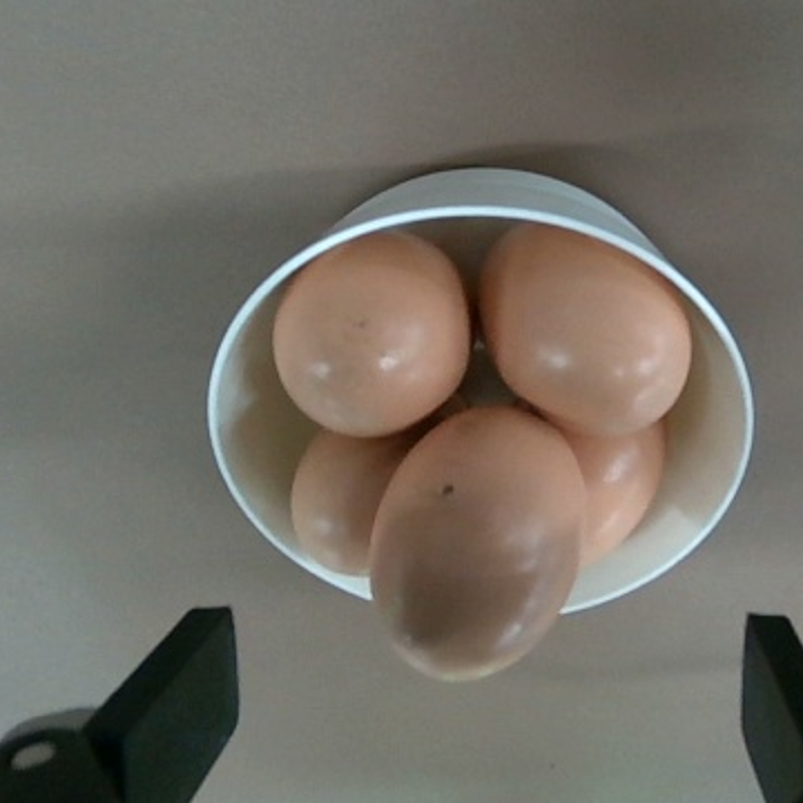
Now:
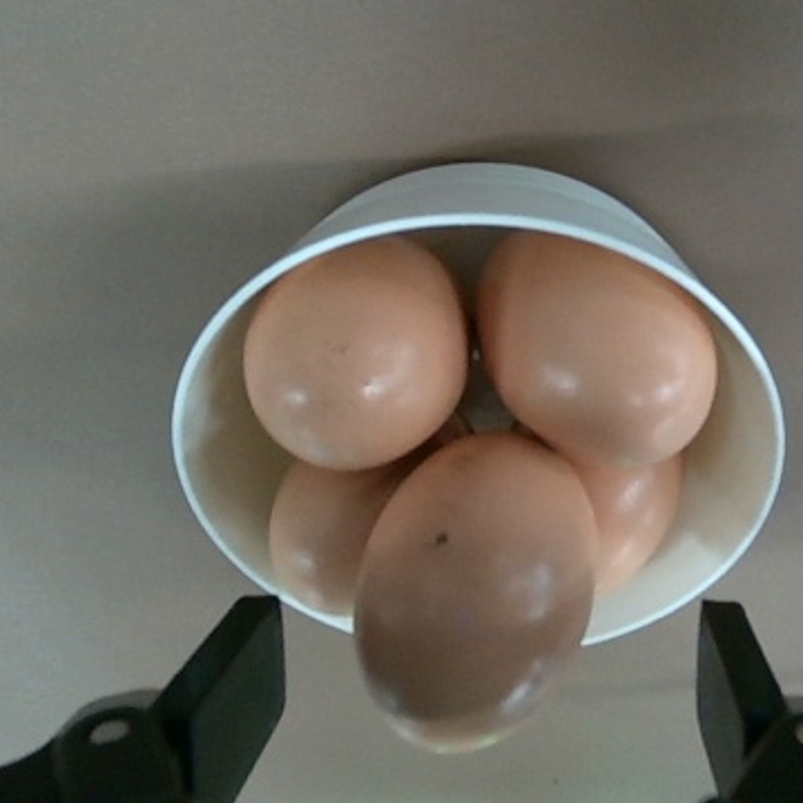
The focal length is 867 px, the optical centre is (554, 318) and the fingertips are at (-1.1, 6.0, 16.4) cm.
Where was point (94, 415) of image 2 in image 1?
[128, 402]
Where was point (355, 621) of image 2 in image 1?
[372, 568]
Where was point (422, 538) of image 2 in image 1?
[431, 490]
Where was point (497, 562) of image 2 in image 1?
[496, 508]
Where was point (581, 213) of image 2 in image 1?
[571, 208]
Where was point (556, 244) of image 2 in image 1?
[549, 234]
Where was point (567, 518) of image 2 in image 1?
[559, 477]
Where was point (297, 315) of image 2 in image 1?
[322, 296]
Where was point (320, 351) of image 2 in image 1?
[342, 327]
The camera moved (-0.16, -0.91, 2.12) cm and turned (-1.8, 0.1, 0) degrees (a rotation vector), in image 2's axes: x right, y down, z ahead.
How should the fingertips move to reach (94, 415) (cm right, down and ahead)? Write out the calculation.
In image 1: (128, 402)
Lens distortion: small
With the camera's turn undone = (128, 402) rotated by (1.8, -0.1, 0) degrees = (127, 375)
Disparity in y = 375 - 415 = -40 px
Pixels from centre = 375 - 318 = 57 px
Depth = (focal length * move down - pixels from centre * move ahead) / disparity = (867 * (-0.91) - 57 * 2.12) / (-40) = (-788.97 - 120.84) / (-40) = -909.81 / (-40) = 22.7 cm
Right of the camera = (x - centre x) * depth / focal length = (94 - 554) * 22.7 / 867 = -12.0 cm
Down from the camera = (y - centre y) * depth / focal length = (415 - 318) * 22.7 / 867 = 2.5 cm
Offset = (right, down, depth) - fingertips = (-12.0, 2.5, 22.7) - (-1.1, 6.0, 16.4) = (-10.9, -3.5, 6.3) cm
Between the fingers? no
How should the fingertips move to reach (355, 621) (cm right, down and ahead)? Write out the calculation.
In image 1: (372, 568)
Lens distortion: small
With the camera's turn undone = (372, 568) rotated by (1.8, -0.1, 0) degrees = (372, 539)
Disparity in y = 539 - 621 = -82 px
Pixels from centre = 539 - 318 = 221 px
Depth = (focal length * move down - pixels from centre * move ahead) / disparity = (867 * (-0.91) - 221 * 2.12) / (-82) = (-788.97 - 468.52) / (-82) = -1257.49 / (-82) = 15.3 cm
Right of the camera = (x - centre x) * depth / focal length = (355 - 554) * 15.3 / 867 = -3.5 cm
Down from the camera = (y - centre y) * depth / focal length = (621 - 318) * 15.3 / 867 = 5.3 cm
Offset = (right, down, depth) - fingertips = (-3.5, 5.3, 15.3) - (-1.1, 6.0, 16.4) = (-2.4, -0.7, -1.1) cm
Between the fingers? maybe
